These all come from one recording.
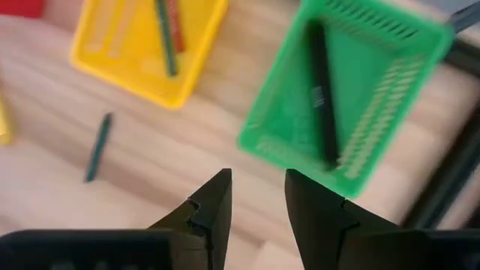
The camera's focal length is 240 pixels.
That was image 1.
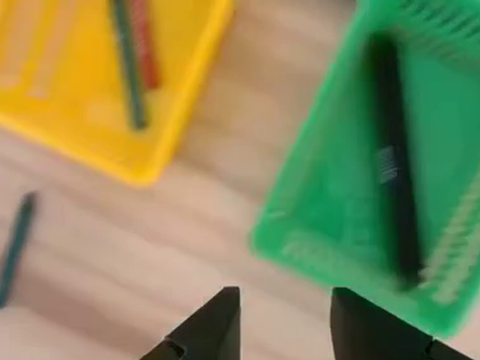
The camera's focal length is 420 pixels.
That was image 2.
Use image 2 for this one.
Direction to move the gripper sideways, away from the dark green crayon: right.
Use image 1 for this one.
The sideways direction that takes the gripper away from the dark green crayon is right.
